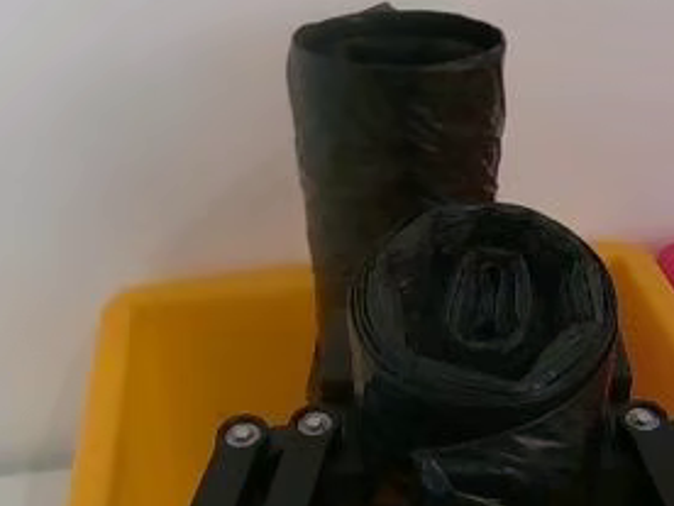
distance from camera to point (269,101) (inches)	11.9
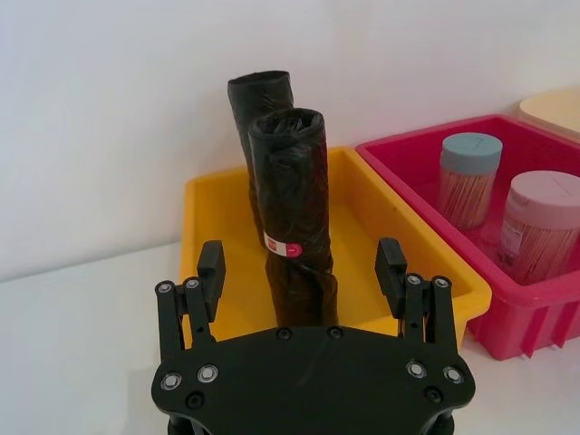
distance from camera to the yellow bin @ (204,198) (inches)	14.6
